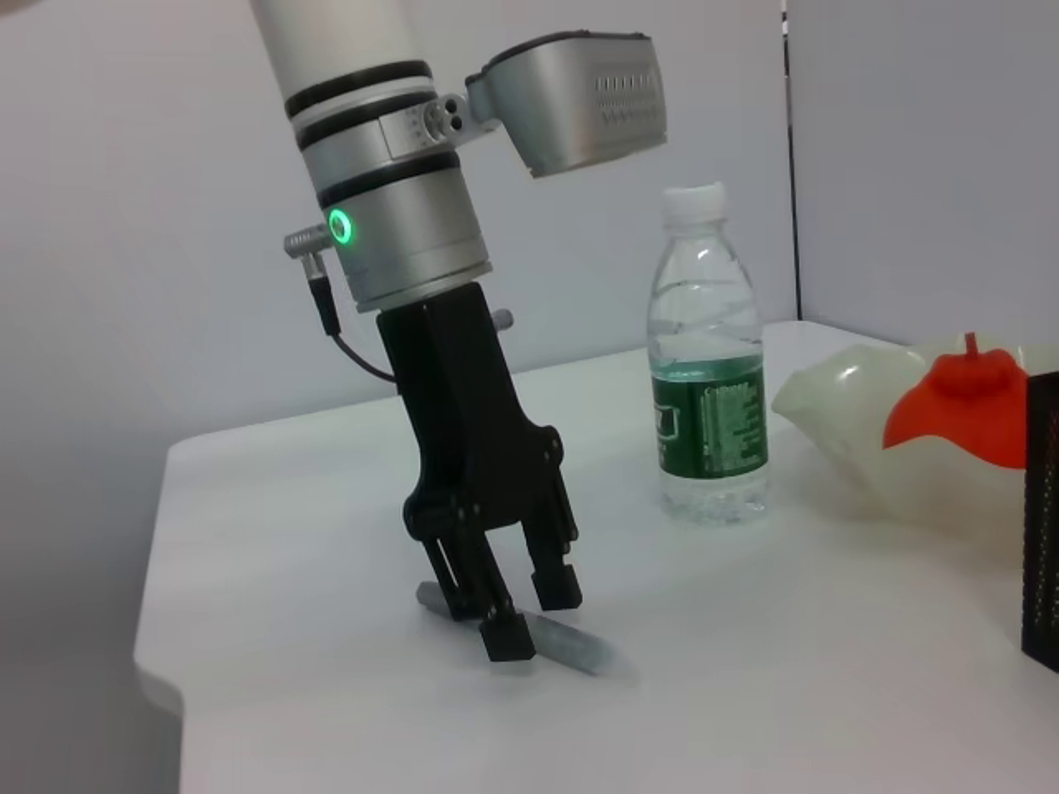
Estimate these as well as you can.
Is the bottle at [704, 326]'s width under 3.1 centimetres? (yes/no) no
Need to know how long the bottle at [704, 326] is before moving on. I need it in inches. 6.9 inches
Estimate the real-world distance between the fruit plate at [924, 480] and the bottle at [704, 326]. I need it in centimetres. 12.7 centimetres
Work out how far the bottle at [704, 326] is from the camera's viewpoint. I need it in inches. 20.0 inches
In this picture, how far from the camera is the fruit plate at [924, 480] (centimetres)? 47.5 centimetres
